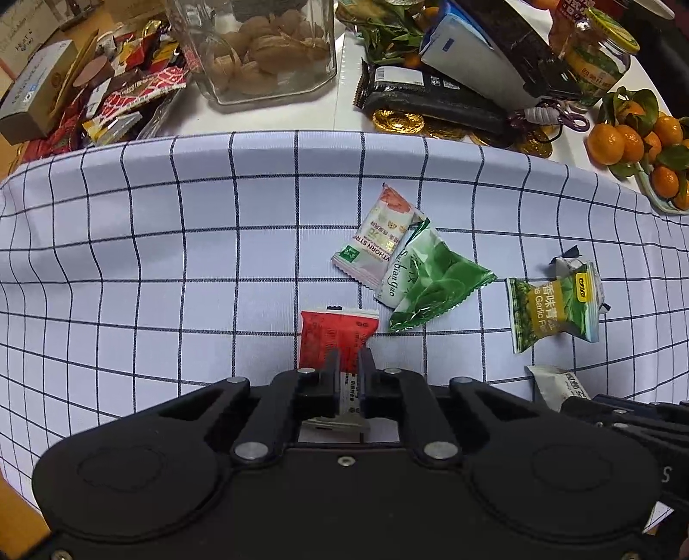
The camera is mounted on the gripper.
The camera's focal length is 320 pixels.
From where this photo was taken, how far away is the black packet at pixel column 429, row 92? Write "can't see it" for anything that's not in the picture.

Looks like 207 millimetres.

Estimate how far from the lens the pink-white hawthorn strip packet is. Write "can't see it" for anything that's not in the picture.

I'd say 188 millimetres.

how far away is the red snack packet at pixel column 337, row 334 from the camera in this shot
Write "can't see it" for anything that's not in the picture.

Roughly 184 millimetres from the viewpoint.

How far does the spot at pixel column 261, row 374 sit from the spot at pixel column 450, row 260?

Best guess: 131 millimetres.

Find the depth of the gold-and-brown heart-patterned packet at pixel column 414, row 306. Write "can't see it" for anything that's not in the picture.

can't see it

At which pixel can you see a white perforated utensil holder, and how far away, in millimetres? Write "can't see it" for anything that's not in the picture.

can't see it

